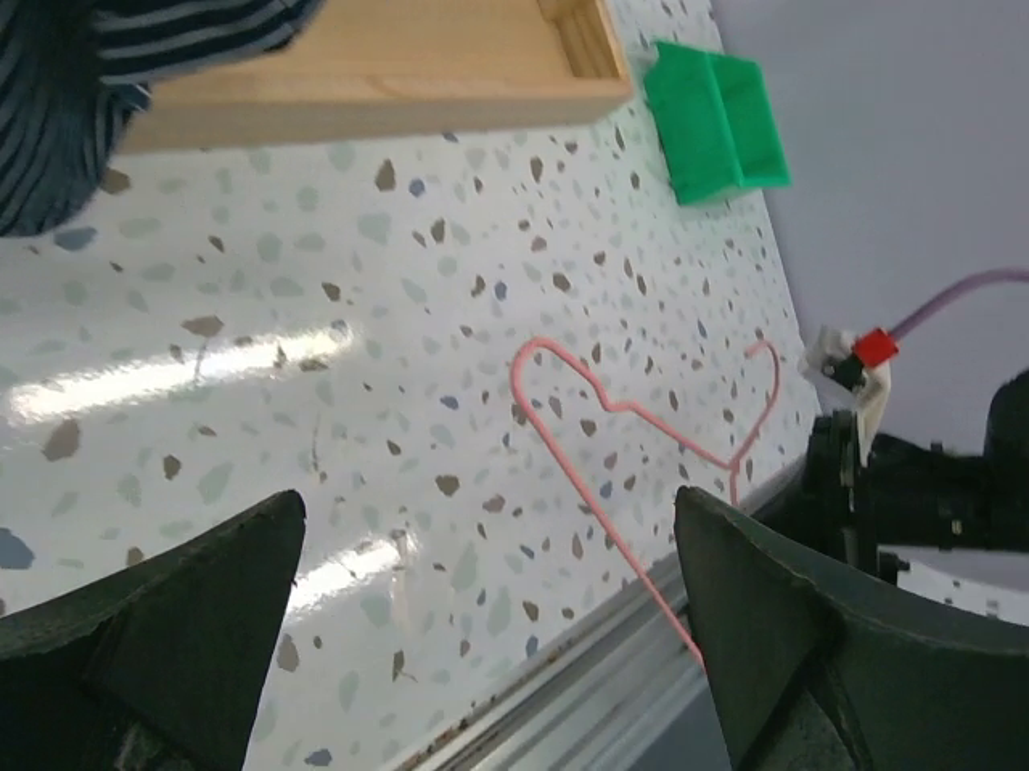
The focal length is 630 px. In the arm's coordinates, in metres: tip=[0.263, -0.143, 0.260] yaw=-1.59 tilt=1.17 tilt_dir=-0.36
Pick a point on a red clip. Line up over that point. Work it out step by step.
Red clip: pixel (877, 346)
Spot straight below the gripper: (211, 509)
Gap right in the picture ≈ 0.268 m
Gap up in the picture ≈ 0.089 m
Picture right, in the arm's axes = (cos(yaw), sin(yaw)) = (cos(-1.59), sin(-1.59)) = (-0.019, -1.000)
Picture up, in the arm's axes = (-sin(yaw), cos(yaw)) = (1.000, -0.019)
Move = gap right * picture right + gap up * picture up = 0.268 * (-0.019, -1.000) + 0.089 * (1.000, -0.019) = (0.084, -0.270) m
Goal = tip + move = (0.263, -0.143) + (0.084, -0.270) = (0.347, -0.413) m
Distance to move = sqrt(0.084^2 + (-0.270)^2) = 0.283 m
Lined up already (within 0.02 m)? 0.283 >= 0.02, so no
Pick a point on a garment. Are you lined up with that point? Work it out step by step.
Garment: pixel (81, 60)
Spot straight below the gripper: (211, 509)
Gap right in the picture ≈ -0.090 m
Gap up in the picture ≈ 0.133 m
Picture right, in the arm's axes = (cos(yaw), sin(yaw)) = (cos(-1.59), sin(-1.59)) = (-0.019, -1.000)
Picture up, in the arm's axes = (-sin(yaw), cos(yaw)) = (1.000, -0.019)
Move = gap right * picture right + gap up * picture up = -0.090 * (-0.019, -1.000) + 0.133 * (1.000, -0.019) = (0.135, 0.087) m
Goal = tip + move = (0.263, -0.143) + (0.135, 0.087) = (0.398, -0.056) m
Distance to move = sqrt(0.135^2 + 0.087^2) = 0.161 m
Lined up (within 0.02 m)? 0.161 >= 0.02, so no
